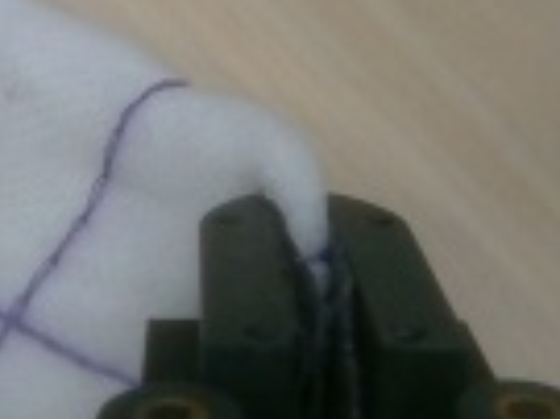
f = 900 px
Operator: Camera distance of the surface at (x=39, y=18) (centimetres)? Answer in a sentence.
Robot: Measured from the camera, the surface at (x=39, y=18) is 15.0 cm away.
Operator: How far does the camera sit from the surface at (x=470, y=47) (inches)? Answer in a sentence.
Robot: Measured from the camera, the surface at (x=470, y=47) is 6.1 in away.
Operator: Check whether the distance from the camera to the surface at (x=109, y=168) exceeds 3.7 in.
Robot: yes
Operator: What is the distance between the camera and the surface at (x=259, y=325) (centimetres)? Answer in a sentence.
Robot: Measured from the camera, the surface at (x=259, y=325) is 7.8 cm away.
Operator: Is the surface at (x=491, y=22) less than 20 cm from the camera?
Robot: yes
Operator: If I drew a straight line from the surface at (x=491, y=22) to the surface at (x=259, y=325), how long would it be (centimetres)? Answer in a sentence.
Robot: The surface at (x=259, y=325) lies at a distance from the surface at (x=491, y=22) of about 9.7 cm.
